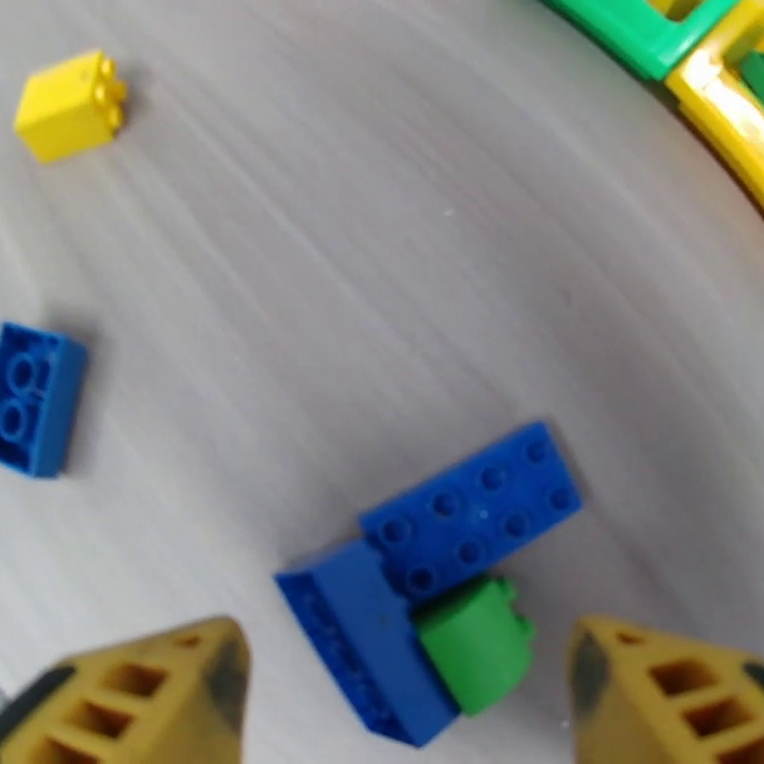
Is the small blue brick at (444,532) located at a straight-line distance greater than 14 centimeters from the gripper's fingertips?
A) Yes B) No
B

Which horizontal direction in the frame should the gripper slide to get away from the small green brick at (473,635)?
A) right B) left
B

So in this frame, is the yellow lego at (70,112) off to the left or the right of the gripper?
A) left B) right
A

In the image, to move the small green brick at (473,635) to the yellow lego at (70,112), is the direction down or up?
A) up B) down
A

